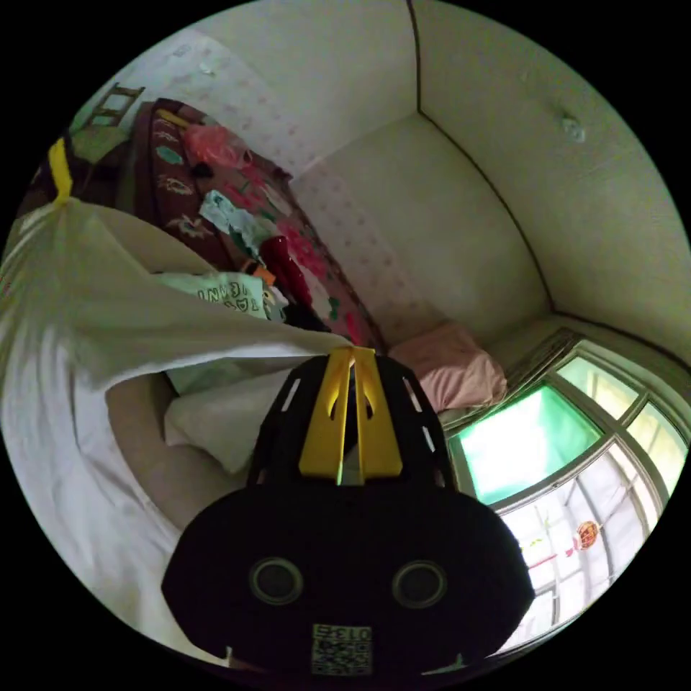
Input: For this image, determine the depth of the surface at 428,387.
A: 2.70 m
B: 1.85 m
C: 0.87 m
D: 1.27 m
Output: D: 1.27 m
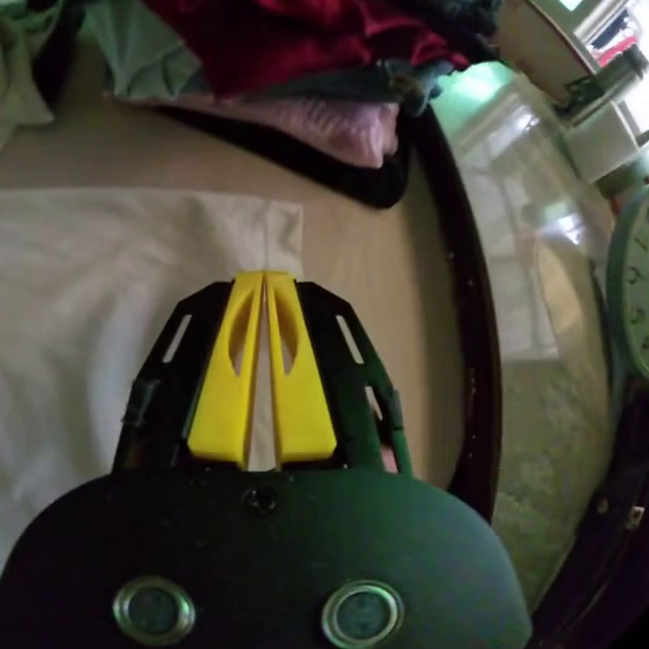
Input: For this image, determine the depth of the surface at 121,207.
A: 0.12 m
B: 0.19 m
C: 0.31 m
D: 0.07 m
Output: B: 0.19 m
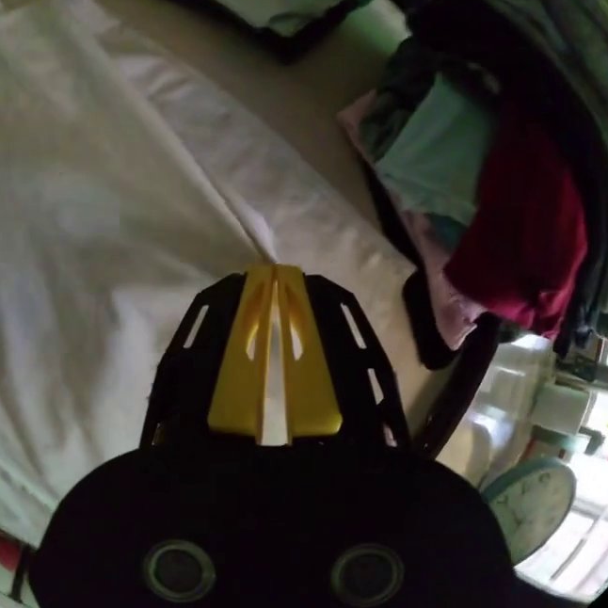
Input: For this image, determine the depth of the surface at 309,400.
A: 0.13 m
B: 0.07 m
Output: B: 0.07 m
